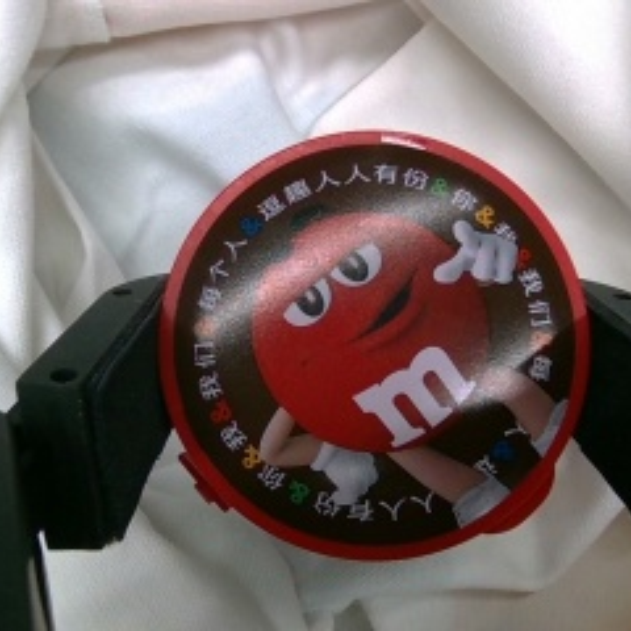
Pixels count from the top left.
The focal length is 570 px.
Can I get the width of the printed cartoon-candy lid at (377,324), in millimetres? 57 mm
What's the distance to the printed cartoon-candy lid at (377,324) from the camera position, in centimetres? 7.4 cm
